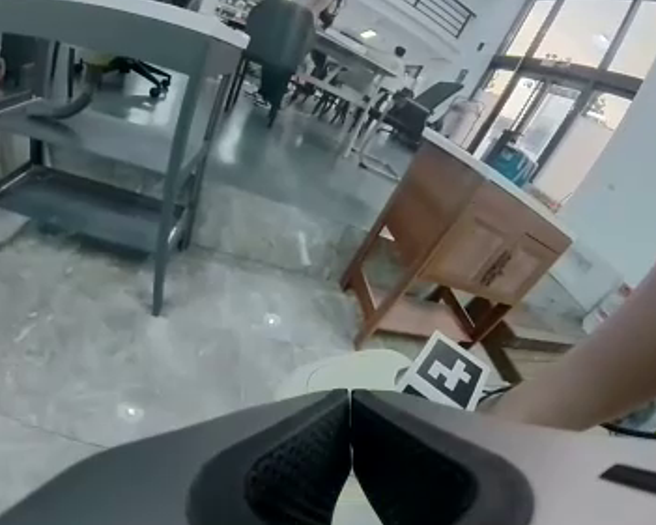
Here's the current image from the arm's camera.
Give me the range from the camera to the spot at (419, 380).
roughly 0.211 metres
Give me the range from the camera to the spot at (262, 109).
roughly 2.241 metres
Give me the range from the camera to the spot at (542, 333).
roughly 1.461 metres
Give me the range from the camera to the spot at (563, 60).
roughly 3.012 metres
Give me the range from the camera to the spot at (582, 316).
roughly 2.047 metres
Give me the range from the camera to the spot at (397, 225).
roughly 0.999 metres
